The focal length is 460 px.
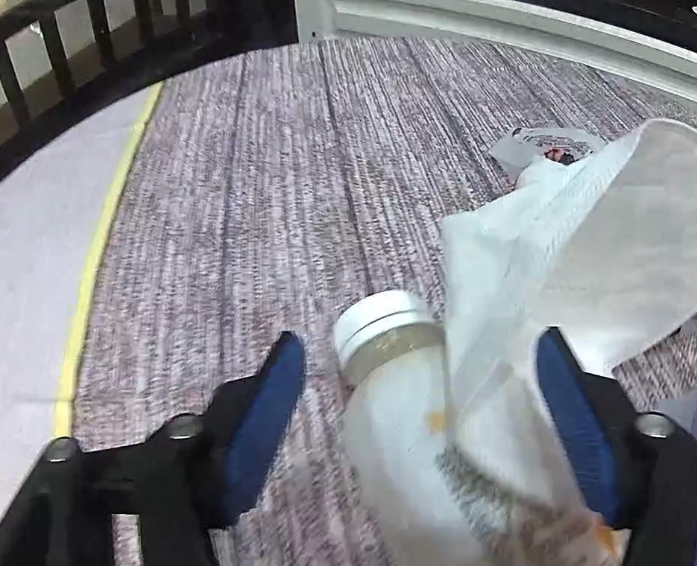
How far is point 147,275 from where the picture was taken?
0.809 feet

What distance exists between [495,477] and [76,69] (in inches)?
49.11

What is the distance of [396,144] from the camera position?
301 millimetres

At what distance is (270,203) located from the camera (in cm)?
27.3

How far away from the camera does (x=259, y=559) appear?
0.501 ft

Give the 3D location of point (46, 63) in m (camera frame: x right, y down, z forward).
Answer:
(-0.766, -0.485, 0.844)

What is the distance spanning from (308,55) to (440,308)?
306 mm

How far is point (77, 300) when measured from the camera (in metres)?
0.239

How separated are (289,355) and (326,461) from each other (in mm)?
86

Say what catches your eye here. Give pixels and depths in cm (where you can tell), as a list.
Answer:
- white folded face mask (614,242)
- orange-and-white label (420,428): 12.5 cm

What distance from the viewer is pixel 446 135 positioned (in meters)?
0.302

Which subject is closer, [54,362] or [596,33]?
[54,362]

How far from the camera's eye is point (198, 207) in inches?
10.96

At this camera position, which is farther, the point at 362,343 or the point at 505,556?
the point at 362,343

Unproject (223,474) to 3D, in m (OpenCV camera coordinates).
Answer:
(-0.023, 0.034, 0.074)

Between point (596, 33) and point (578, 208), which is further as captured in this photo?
point (596, 33)

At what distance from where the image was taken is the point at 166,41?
107.1 cm

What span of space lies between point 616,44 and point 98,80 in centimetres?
115.0
